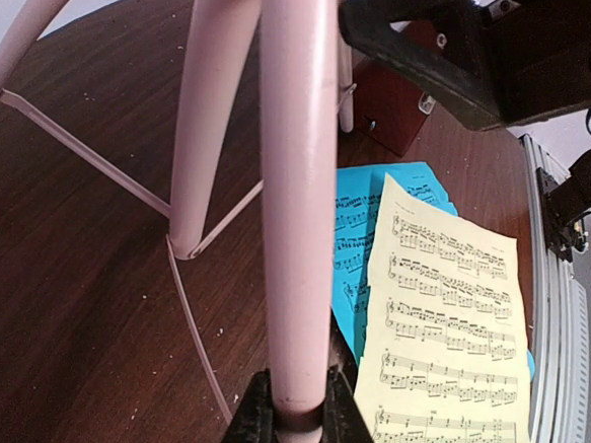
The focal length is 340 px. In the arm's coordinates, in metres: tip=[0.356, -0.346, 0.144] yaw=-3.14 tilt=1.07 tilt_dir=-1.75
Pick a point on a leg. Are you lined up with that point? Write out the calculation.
Leg: at (295, 213)
Where the gripper would land, going straight down: (298, 386)
Gap right in the image ≈ -0.019 m
Gap up in the image ≈ 0.020 m
Image right, in the arm's axes = (cos(yaw), sin(yaw)) = (cos(-3.14), sin(-3.14)) = (-1.000, -0.002)
Image up, in the arm's axes = (-sin(yaw), cos(yaw)) = (0.002, -1.000)
Move = gap right * image right + gap up * image up = -0.019 * (-1.000, -0.002) + 0.020 * (0.002, -1.000) = (0.019, -0.020) m
Goal = tip + move = (0.356, -0.346) + (0.019, -0.020) = (0.375, -0.366) m
Distance to move = sqrt(0.019^2 + (-0.020)^2) = 0.028 m
Lined up (within 0.02 m)? 0.028 >= 0.02, so no
